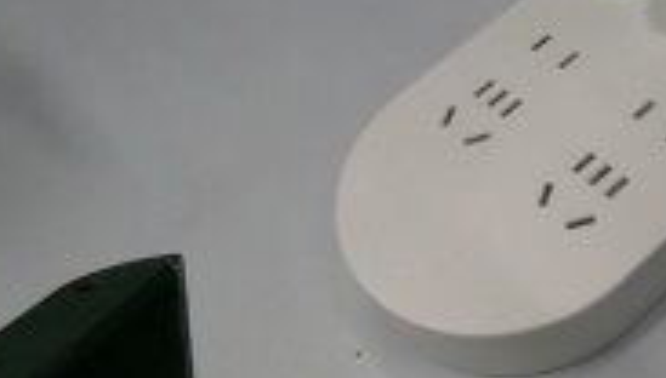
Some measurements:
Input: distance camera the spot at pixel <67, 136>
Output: The spot at pixel <67, 136> sits about 35.4cm away.
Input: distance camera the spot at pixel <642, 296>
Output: The spot at pixel <642, 296> sits about 20.1cm away.
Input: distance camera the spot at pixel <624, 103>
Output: The spot at pixel <624, 103> sits about 21.7cm away.
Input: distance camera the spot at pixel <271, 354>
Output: The spot at pixel <271, 354> sits about 25.4cm away.
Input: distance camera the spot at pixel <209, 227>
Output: The spot at pixel <209, 227> sits about 29.5cm away.
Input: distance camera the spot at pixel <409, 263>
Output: The spot at pixel <409, 263> sits about 21.6cm away.
